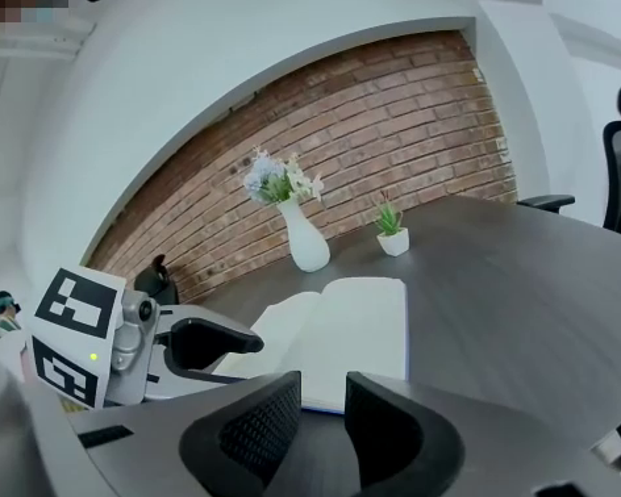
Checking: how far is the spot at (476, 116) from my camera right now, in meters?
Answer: 0.601 m
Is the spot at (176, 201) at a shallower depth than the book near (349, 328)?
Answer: no
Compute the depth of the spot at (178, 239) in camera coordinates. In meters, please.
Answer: 0.983 m
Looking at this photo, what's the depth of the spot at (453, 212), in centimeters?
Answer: 50.2 cm
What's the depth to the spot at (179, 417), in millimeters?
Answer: 43 mm
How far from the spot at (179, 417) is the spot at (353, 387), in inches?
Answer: 3.1 in
